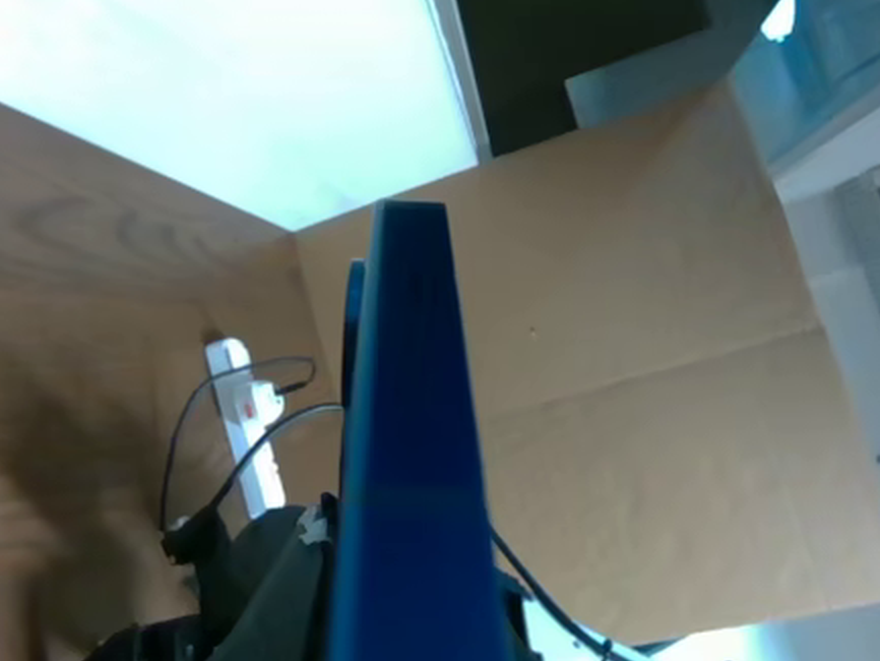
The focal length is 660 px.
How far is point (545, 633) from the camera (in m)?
0.38
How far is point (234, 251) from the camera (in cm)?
93.2
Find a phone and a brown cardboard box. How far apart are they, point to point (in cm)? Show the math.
Phone: at (409, 417), depth ≈ 7.7 cm
Brown cardboard box: at (643, 358), depth ≈ 104.1 cm
Difference in the image plane ≈ 41.1 cm
Depth difference = 104.1 - 7.7 = 96.4 cm
Total distance = sqrt(difference in the image plane^2 + depth difference^2) = sqrt(41.1^2 + 96.4^2) = 104.8 cm
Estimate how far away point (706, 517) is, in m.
1.01
